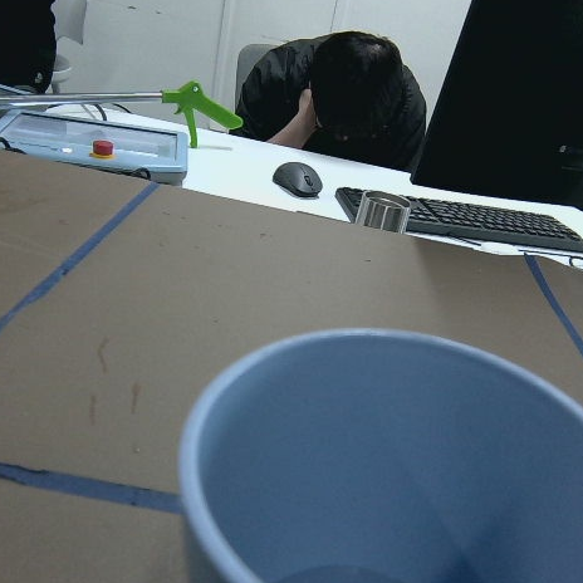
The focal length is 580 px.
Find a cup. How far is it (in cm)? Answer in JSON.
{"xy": [381, 210], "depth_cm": 64.2}
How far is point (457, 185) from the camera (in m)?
0.682
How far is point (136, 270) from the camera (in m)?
0.433
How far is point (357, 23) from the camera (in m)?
2.296
